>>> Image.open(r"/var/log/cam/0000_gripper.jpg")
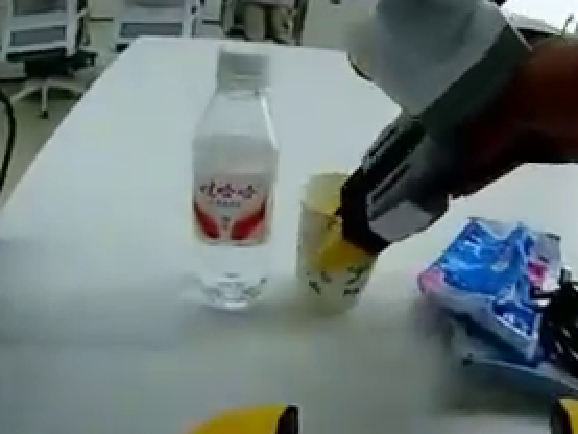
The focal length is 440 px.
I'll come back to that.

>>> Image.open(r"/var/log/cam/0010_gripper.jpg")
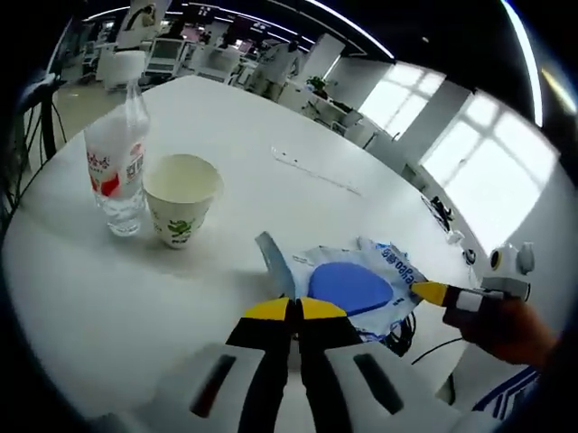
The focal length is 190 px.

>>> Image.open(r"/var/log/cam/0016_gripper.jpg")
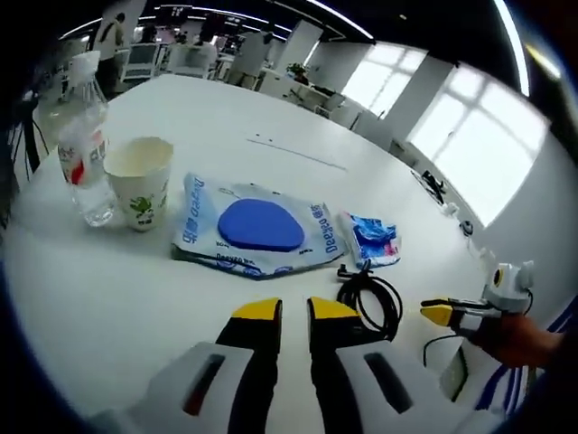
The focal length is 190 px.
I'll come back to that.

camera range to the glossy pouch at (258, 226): 0.229m
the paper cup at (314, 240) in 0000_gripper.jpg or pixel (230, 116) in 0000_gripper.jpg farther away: The paper cup at (314, 240) in 0000_gripper.jpg
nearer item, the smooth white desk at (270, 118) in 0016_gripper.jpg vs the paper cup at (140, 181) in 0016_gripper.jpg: The paper cup
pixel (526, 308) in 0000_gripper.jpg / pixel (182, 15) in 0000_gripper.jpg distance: 2.556m
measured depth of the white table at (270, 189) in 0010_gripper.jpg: 0.335m
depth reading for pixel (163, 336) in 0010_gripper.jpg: 0.115m
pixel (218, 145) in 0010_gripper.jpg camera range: 0.344m
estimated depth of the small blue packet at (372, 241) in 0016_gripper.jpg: 0.310m
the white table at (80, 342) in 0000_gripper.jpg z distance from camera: 0.275m
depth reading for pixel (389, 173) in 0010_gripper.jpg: 1.058m
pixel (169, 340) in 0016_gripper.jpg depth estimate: 0.112m
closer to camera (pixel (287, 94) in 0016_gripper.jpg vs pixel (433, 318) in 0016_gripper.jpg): Pixel (433, 318) in 0016_gripper.jpg
